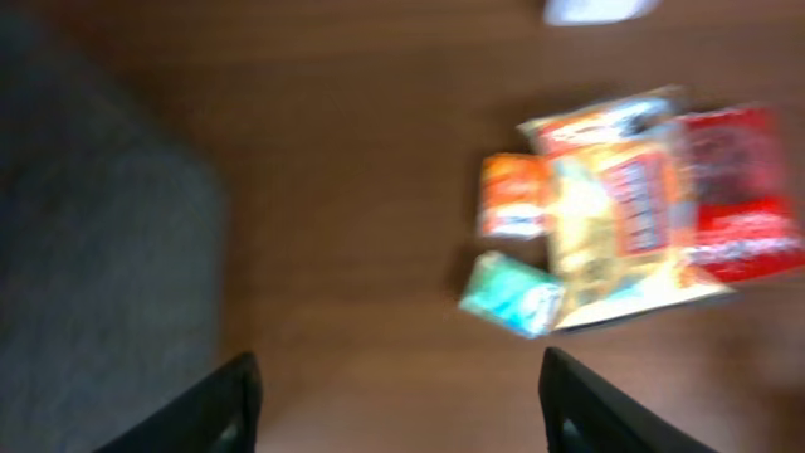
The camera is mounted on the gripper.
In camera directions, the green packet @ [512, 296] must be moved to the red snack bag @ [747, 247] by 20 cm to the right, 5 cm up and 2 cm back.
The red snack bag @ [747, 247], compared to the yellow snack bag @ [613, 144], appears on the right side in the image.
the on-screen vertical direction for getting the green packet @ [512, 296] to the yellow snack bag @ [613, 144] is up
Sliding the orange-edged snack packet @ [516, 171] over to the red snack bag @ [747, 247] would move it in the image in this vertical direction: down.
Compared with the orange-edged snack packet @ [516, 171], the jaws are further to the left in the image.
